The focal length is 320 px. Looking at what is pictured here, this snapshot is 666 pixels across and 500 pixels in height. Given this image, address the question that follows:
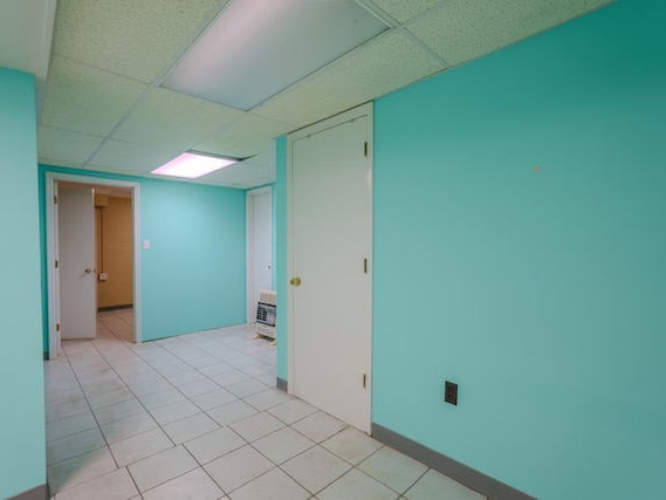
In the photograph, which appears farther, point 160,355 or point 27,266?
point 160,355

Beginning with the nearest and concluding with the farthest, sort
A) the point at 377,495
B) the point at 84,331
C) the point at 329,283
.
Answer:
the point at 377,495, the point at 329,283, the point at 84,331

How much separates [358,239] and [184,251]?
352 centimetres

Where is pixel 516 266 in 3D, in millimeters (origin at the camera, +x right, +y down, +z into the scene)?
(948, 85, 1686)

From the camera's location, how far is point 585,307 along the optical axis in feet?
4.90

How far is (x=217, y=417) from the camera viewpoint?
8.48ft

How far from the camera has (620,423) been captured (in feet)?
4.64

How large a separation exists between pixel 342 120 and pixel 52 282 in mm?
4180

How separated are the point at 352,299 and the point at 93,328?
14.5ft

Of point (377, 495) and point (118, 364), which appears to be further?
point (118, 364)

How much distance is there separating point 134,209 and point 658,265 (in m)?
5.15

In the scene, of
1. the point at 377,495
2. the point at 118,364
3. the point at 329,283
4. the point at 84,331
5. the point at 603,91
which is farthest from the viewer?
the point at 84,331

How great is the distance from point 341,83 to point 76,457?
297 cm

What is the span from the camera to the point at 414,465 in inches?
80.1

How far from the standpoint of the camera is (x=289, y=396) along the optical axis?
2.97m

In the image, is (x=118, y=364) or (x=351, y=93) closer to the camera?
(x=351, y=93)

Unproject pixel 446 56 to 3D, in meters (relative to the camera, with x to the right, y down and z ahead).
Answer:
(0.60, -1.03, 1.73)

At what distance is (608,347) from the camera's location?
4.73 feet

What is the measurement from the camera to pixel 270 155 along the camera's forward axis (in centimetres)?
354

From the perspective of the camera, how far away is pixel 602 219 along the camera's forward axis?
145 cm

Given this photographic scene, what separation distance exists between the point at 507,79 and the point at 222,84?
5.38ft

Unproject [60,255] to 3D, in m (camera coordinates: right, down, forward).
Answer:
(-3.91, 0.08, 4.49)

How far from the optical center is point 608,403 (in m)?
1.44
